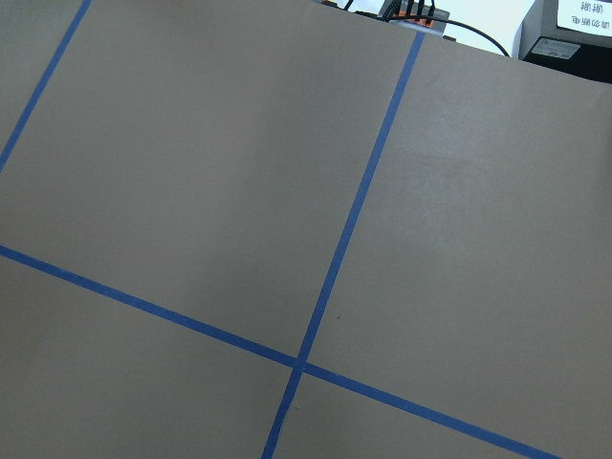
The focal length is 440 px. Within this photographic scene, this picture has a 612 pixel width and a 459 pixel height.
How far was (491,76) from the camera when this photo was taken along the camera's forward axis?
50.3 cm

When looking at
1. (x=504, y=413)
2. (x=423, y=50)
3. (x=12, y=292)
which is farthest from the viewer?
(x=423, y=50)

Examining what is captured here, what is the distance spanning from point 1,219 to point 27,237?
3.8 cm

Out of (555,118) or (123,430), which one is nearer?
(123,430)

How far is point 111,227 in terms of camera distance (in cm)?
48.0

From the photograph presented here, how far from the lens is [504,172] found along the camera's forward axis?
0.478 metres

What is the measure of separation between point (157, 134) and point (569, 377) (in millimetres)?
501

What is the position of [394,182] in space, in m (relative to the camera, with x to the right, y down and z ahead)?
(0.096, -0.050, 0.480)

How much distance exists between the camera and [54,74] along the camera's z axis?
52.4 cm

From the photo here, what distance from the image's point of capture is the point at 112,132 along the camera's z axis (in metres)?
0.505

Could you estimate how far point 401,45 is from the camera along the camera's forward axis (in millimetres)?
516

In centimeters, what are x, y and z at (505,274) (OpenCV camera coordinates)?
(20.4, 4.8, 45.3)

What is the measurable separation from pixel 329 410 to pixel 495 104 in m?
0.375

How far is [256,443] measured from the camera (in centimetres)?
42.5

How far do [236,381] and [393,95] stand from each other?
1.159 feet

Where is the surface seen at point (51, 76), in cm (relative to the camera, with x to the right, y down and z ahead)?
(-30.4, -18.1, 52.4)

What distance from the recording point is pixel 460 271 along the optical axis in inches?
17.94

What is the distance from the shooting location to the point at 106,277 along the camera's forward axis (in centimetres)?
46.7

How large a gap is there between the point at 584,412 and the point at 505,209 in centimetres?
21.0

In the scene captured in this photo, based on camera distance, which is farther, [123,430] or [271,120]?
[271,120]

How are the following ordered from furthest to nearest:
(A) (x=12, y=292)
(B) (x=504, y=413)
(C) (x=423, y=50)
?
1. (C) (x=423, y=50)
2. (A) (x=12, y=292)
3. (B) (x=504, y=413)

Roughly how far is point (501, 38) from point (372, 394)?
51.6cm

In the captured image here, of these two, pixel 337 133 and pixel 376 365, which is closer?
pixel 376 365
